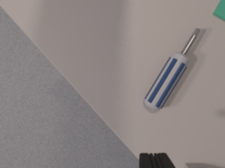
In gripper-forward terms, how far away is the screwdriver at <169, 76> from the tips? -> 9.9 centimeters
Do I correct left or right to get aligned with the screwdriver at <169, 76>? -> right
